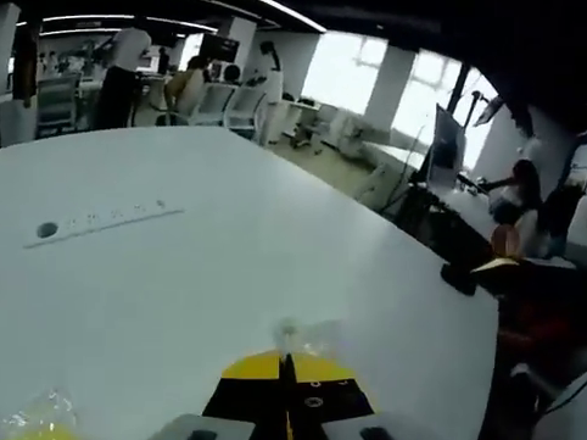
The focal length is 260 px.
How far into the scene is the spot at column 298, row 288, counting from the camera (cm)? A rough figure will do. Say it as you would aloud.
Thirty-four centimetres
Please report the distance between the lens and the spot at column 335, row 180. Measure in cm. A rough figure will do. Say it as you would aloud.
Three hundred thirty-six centimetres
what depth is the spot at column 397, row 70 at
Measure in cm. A rough figure will do. Say it as you would aloud.
Three hundred ninety-five centimetres
